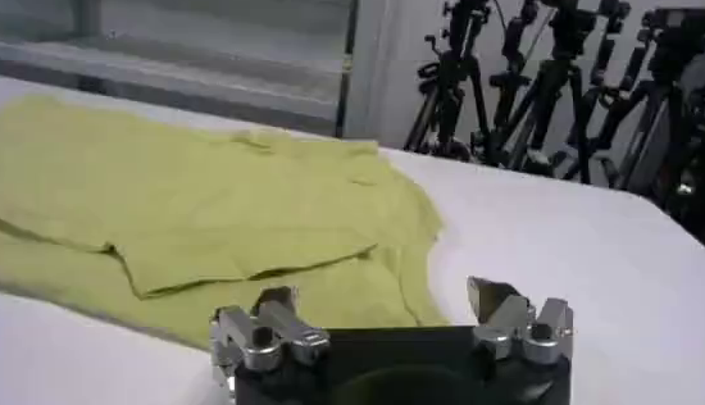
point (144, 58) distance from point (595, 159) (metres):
1.353
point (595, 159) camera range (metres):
1.270
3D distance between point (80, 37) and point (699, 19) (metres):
1.701
